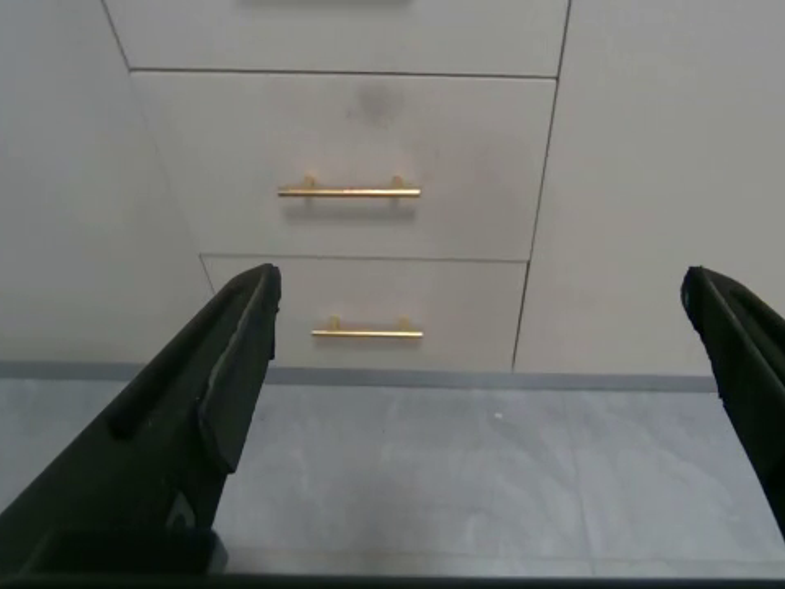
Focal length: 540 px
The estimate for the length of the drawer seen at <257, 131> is 16.4 inches.
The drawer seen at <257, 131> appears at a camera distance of 22.2 inches.
